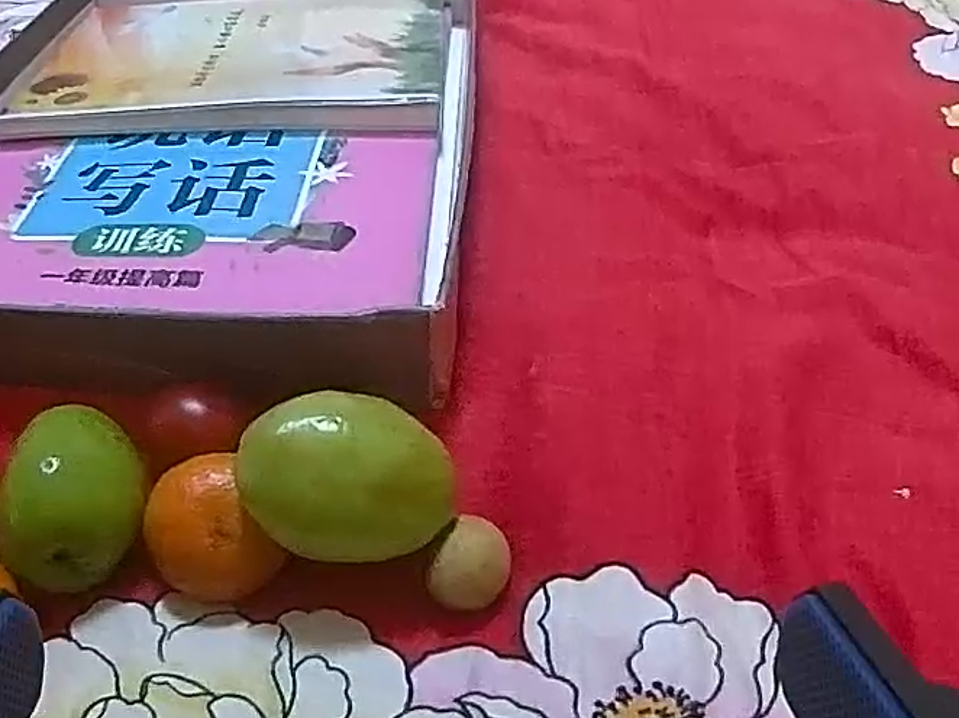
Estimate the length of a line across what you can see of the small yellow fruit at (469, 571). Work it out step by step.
True span ≈ 2.3 cm
Edges: (457, 610), (486, 518)
Apparent span = √((486 - 457)² + (610 - 518)²) = 96 px
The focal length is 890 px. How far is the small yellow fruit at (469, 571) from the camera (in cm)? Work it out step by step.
Distance = focal length · true span / apparent span = 890 · 2.3 / 96 = 21.3 cm
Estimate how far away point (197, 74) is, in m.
0.396
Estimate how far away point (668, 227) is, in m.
0.312
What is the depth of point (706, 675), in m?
0.185
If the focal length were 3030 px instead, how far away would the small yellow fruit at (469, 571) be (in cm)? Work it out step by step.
Distance = focal length · true span / apparent span = 3030 · 2.3 / 96 = 72.6 cm
